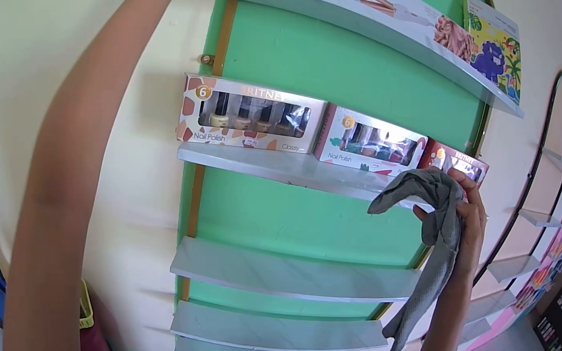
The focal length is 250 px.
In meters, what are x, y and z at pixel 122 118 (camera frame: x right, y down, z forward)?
(-0.292, -0.104, 0.381)

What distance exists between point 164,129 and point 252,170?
20.8cm

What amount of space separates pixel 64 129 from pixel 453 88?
61.4cm

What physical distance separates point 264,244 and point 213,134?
28.1 centimetres

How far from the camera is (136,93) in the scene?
0.368 metres

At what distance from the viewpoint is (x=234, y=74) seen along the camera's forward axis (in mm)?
379

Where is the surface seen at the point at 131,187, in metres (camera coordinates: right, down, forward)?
(-0.303, 0.028, 0.441)

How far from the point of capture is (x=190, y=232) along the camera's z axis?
47.5cm

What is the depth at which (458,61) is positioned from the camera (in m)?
0.271

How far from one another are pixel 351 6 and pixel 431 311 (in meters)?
0.391

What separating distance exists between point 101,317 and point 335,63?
1.050m

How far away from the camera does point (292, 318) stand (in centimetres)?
61.0

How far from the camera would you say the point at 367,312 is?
67.0 centimetres

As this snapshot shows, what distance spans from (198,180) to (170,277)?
303mm

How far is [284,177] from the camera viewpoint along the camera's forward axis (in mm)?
325

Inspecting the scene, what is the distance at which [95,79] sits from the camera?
5.02 inches

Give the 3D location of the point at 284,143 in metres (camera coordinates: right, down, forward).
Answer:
(0.006, -0.049, 0.376)

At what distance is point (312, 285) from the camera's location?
44.4cm
